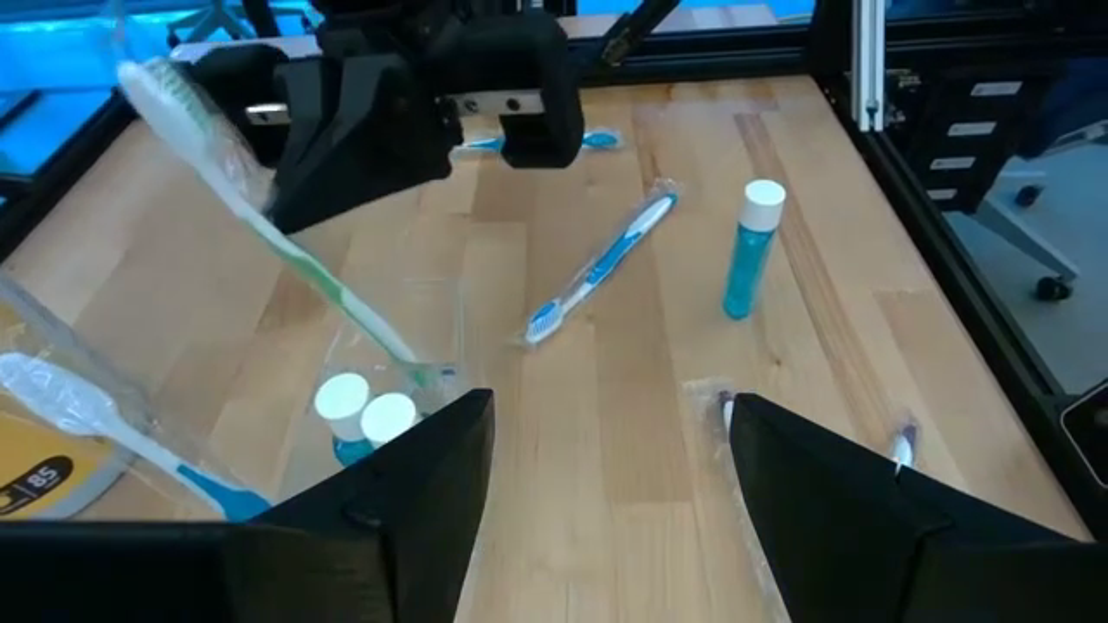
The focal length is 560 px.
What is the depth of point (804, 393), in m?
0.33
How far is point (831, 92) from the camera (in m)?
0.54
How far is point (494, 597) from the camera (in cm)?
26.7
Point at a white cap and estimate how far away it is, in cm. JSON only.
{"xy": [759, 218], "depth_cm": 31.3}
